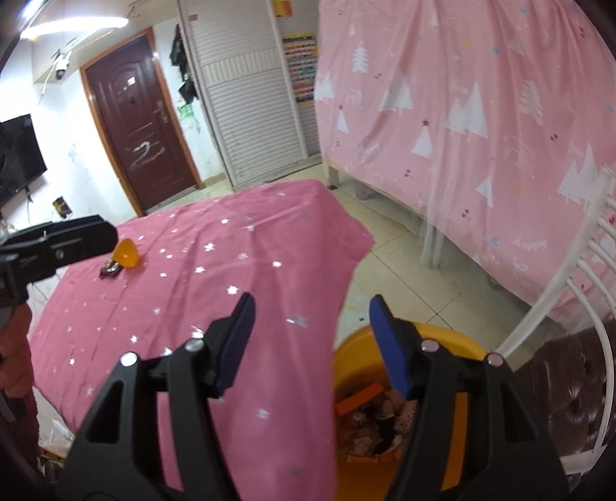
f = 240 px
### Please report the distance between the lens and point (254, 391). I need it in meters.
0.131 m.

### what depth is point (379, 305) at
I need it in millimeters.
105 mm.

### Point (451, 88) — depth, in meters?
0.664 m.

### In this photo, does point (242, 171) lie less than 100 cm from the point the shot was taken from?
No.

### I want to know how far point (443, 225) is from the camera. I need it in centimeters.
89.9 cm.

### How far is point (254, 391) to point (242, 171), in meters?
2.099 m.

